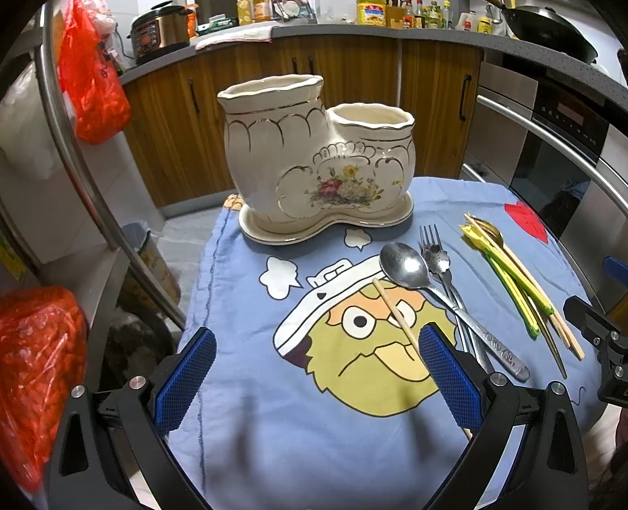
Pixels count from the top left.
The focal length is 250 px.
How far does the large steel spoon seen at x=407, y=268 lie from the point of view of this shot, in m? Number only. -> 0.216
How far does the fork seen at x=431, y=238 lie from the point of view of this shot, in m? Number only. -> 0.246
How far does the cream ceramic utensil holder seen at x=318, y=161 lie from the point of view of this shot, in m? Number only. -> 0.182
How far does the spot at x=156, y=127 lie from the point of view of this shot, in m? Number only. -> 0.796
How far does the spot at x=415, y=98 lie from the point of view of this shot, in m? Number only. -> 0.769
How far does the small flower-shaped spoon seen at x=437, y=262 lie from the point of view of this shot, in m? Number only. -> 0.223
